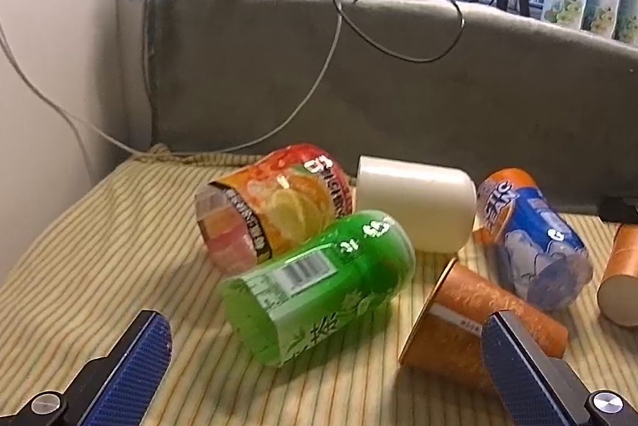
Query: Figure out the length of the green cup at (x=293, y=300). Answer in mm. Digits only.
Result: 124
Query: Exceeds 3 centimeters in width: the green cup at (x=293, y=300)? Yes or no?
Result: Yes.
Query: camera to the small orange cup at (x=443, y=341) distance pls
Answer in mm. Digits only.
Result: 208
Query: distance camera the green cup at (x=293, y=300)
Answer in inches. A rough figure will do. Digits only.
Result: 9
